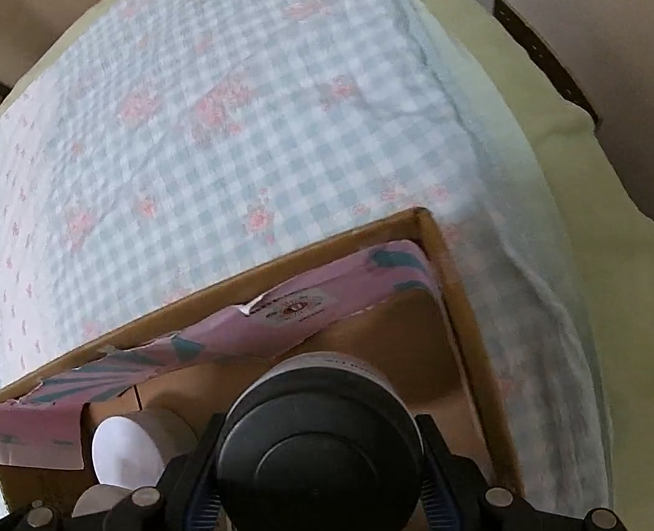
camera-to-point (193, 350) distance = 0.153 m
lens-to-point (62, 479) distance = 0.195 m
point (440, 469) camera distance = 0.083 m
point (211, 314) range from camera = 0.122 m
